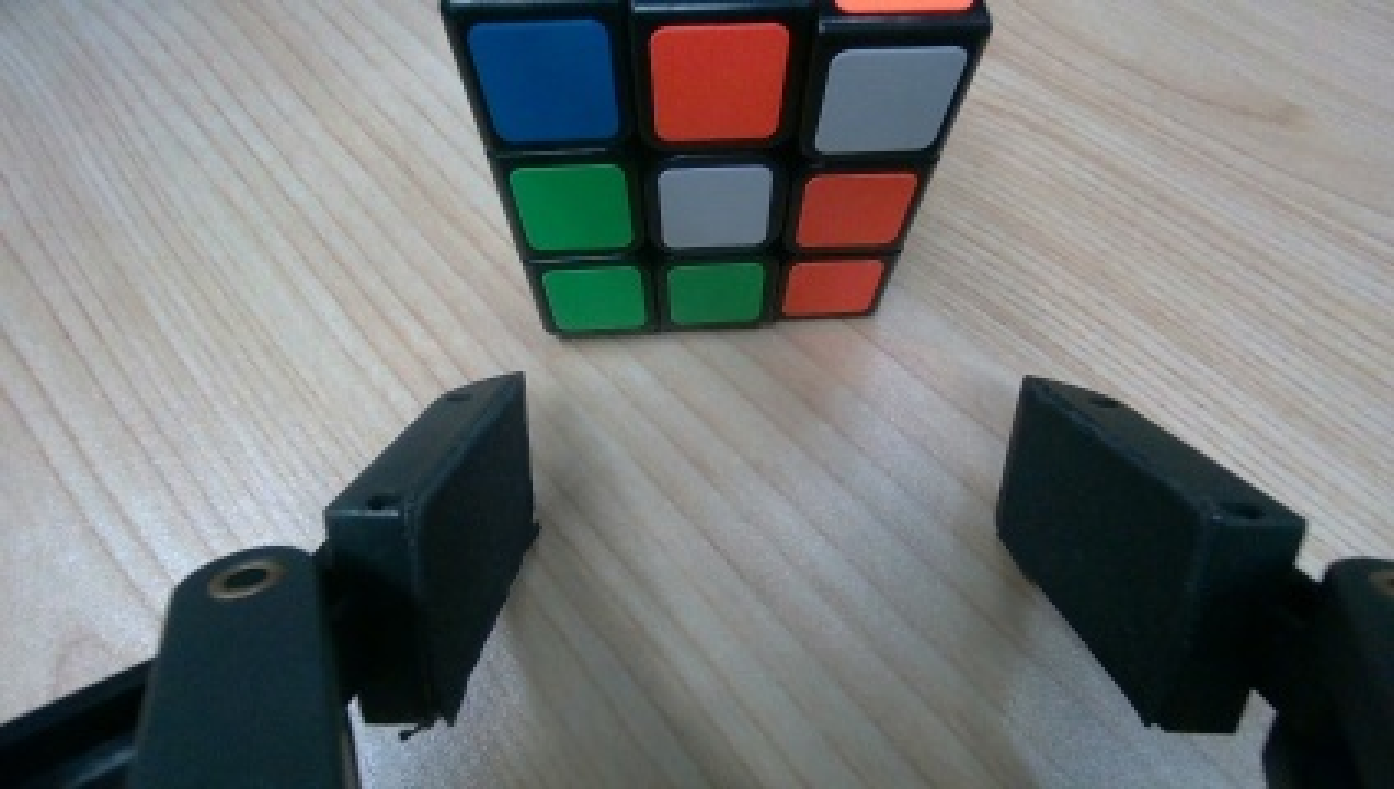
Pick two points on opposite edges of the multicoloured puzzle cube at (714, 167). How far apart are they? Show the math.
Physical size ≈ 4.9 cm
Edges: (491, 167), (932, 167)
Size in the image = 932 − 491 = 441 px
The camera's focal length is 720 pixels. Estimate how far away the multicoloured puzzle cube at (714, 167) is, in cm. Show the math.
Depth = focal length × physical size ÷ size in the image = 720 × 4.9 ÷ 441 = 8.0 cm
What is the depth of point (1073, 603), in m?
0.078
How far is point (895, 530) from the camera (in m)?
0.103
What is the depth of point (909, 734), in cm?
9.0
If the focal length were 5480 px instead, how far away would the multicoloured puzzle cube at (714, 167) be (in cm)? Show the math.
Depth = focal length × physical size ÷ size in the image = 5480 × 4.9 ÷ 441 = 60.9 cm
